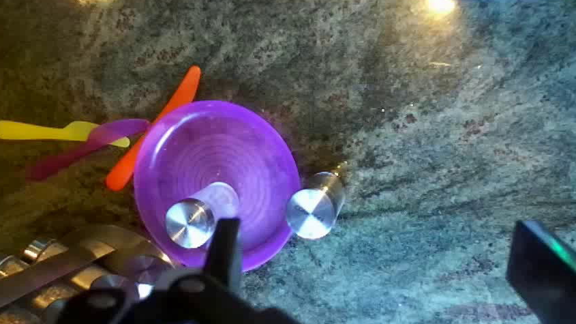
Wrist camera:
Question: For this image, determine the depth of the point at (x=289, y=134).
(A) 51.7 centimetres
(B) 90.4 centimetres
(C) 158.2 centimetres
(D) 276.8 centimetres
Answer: (A) 51.7 centimetres

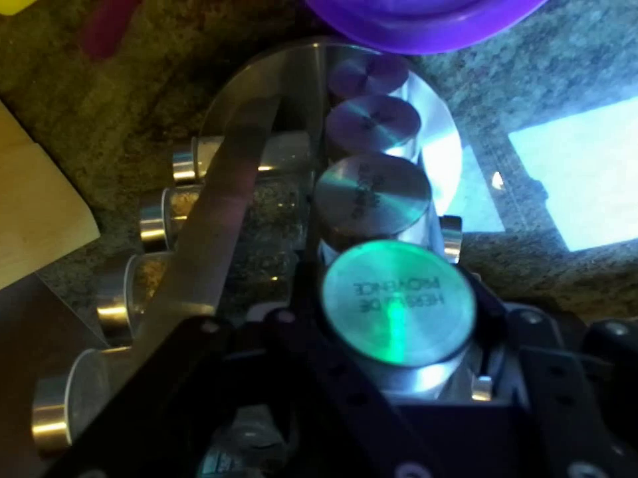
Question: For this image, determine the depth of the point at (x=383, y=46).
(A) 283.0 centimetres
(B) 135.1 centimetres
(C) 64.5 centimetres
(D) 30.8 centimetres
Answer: (D) 30.8 centimetres

